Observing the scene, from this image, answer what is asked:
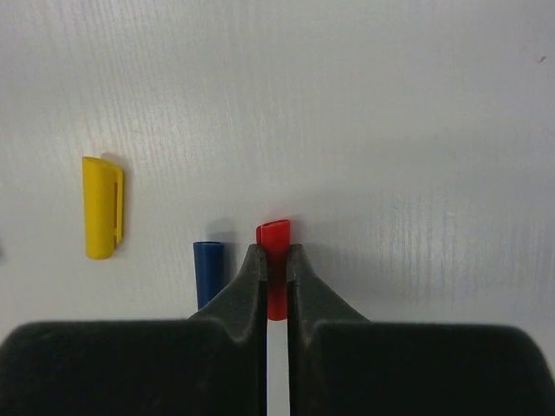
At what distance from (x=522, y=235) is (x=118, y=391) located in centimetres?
15.3

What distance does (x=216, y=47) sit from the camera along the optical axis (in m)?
0.134

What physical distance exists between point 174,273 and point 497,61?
5.80 inches

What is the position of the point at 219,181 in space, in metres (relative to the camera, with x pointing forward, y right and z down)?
(0.147, -0.023, -0.011)

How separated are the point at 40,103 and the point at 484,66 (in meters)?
0.167

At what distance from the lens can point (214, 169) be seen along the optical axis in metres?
0.146

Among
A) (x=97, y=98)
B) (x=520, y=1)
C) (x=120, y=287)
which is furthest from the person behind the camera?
(x=120, y=287)

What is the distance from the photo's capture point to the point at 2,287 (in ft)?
0.559

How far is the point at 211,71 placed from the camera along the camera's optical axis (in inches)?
5.36

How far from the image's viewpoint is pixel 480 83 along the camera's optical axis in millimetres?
128

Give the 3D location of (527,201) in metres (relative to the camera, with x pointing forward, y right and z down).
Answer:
(0.136, 0.094, -0.002)

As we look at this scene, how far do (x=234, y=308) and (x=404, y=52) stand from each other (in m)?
0.104

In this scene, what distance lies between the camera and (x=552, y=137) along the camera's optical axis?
0.130m

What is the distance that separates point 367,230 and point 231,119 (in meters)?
0.068

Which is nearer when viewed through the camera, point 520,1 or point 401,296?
point 520,1

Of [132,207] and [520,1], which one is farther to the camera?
[132,207]

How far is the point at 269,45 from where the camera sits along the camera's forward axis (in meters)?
0.132

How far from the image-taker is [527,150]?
5.18 inches

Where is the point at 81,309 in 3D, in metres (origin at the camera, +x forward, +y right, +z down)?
(0.169, -0.090, 0.047)

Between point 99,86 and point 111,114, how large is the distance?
0.037 feet

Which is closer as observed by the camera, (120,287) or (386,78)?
(386,78)

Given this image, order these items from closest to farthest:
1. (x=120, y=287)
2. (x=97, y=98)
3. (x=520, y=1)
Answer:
(x=520, y=1)
(x=97, y=98)
(x=120, y=287)

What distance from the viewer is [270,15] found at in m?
0.129
